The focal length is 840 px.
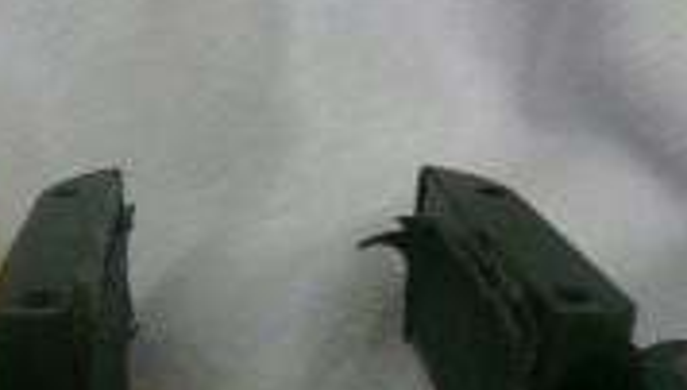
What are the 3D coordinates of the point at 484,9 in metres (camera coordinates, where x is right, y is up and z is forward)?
(0.021, 0.029, 0.139)

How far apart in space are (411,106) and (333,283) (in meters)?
0.03

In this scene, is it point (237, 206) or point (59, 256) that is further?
point (237, 206)

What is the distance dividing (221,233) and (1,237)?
0.04m

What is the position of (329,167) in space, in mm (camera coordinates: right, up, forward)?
(-2, 4, 118)

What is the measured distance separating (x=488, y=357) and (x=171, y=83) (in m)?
0.06

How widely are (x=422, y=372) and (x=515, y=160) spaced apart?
36 mm

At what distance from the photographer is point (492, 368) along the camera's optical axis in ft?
0.27

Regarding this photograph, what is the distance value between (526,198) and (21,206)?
72mm

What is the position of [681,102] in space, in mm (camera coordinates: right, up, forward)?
(46, 13, 126)

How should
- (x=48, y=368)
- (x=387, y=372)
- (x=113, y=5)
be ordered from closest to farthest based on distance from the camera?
(x=48, y=368)
(x=387, y=372)
(x=113, y=5)

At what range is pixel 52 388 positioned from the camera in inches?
2.85

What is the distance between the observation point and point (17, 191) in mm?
117

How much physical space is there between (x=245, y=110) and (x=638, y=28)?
0.06 metres

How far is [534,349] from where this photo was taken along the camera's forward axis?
0.08m

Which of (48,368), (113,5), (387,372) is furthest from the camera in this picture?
(113,5)

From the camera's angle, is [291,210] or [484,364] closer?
[484,364]

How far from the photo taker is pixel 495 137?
12.7cm

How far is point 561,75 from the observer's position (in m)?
0.13

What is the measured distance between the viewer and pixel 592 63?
132 mm

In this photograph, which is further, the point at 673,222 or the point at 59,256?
the point at 673,222

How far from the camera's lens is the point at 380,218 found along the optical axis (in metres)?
0.12

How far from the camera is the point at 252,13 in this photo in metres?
0.13
